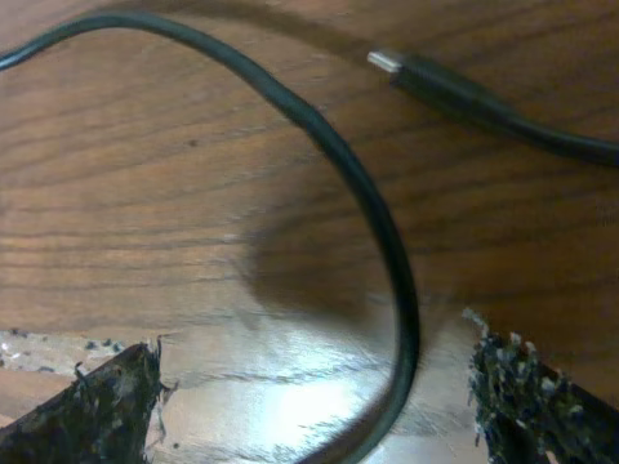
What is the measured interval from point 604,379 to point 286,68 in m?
0.10

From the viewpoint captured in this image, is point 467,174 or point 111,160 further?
point 111,160

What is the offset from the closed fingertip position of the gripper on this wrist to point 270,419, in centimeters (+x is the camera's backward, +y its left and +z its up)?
(-2.8, 1.0, -2.1)

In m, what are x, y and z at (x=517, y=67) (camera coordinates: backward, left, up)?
(-0.090, -0.045, 0.035)

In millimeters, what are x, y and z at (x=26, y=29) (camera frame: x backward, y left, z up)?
(-143, 99, 71)

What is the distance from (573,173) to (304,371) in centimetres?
8.2

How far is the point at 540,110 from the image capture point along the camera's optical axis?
89mm

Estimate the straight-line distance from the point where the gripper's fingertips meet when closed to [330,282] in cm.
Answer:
2.8

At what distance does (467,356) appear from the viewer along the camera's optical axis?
0.331ft

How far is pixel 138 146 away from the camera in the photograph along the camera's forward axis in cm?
13.1

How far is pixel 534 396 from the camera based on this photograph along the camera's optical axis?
7.2 cm

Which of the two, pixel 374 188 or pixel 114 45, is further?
pixel 114 45

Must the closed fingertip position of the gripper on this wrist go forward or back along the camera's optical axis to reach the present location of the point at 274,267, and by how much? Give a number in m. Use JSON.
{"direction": "forward", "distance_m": 0.023}

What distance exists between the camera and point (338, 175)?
0.11 m

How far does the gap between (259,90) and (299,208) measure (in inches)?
1.32

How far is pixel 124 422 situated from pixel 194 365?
0.161 feet

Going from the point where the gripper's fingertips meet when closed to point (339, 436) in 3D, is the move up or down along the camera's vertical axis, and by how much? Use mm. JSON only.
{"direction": "down", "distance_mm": 22}

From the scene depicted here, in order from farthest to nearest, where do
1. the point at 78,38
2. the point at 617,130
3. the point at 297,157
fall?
the point at 78,38
the point at 297,157
the point at 617,130

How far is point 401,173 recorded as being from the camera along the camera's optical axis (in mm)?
102

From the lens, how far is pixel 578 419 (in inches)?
2.40

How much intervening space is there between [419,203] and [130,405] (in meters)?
0.08

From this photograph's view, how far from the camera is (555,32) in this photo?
87mm

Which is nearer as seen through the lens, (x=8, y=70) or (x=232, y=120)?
(x=232, y=120)

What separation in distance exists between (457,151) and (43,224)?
143 millimetres

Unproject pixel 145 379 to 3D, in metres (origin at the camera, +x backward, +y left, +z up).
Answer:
(-0.093, 0.037, -0.033)

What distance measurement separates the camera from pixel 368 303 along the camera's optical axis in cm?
10.9

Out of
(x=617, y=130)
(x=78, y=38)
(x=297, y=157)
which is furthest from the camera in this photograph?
(x=78, y=38)
